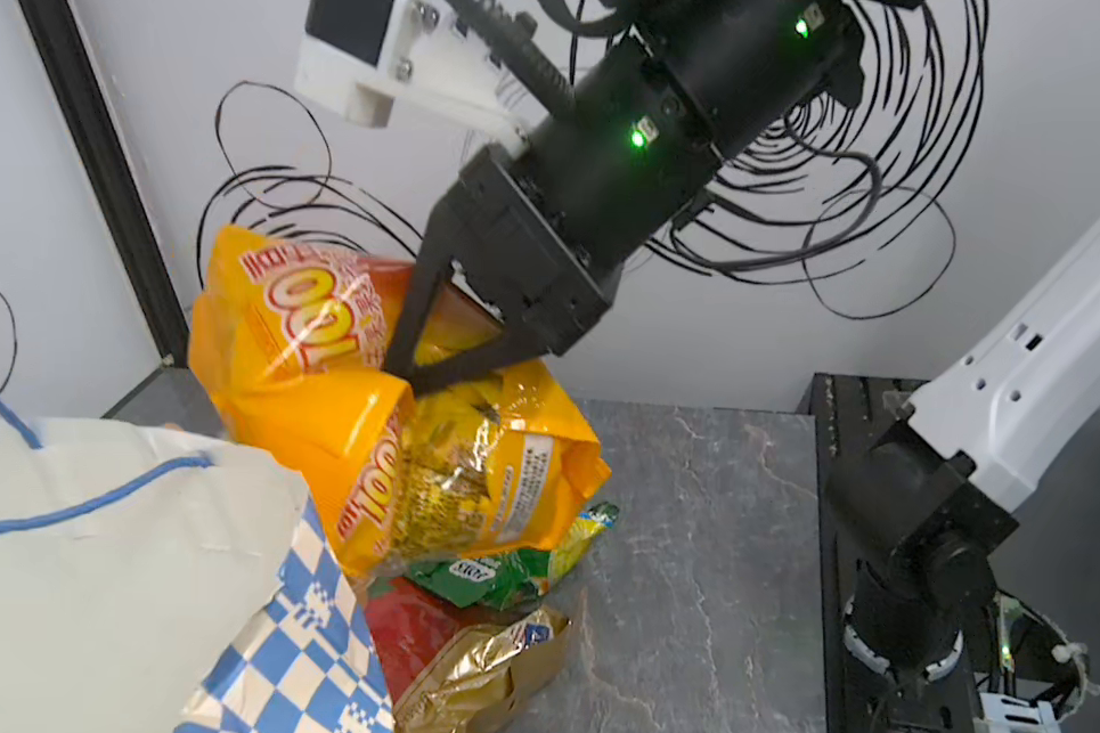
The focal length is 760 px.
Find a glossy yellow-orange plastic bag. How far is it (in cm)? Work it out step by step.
Location: (310, 359)
Edge pixels: (244, 228), (513, 551)
Size in pixels = sqrt((513 - 244)**2 + (551 - 228)**2) = 420 px
Physical size ~ 17.1 cm
Distance from the camera = focal length * physical size / size in pixels = 760 * 17.1 / 420 = 30.9 cm
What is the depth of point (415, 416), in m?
0.31
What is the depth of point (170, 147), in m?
0.79
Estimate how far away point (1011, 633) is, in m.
0.50
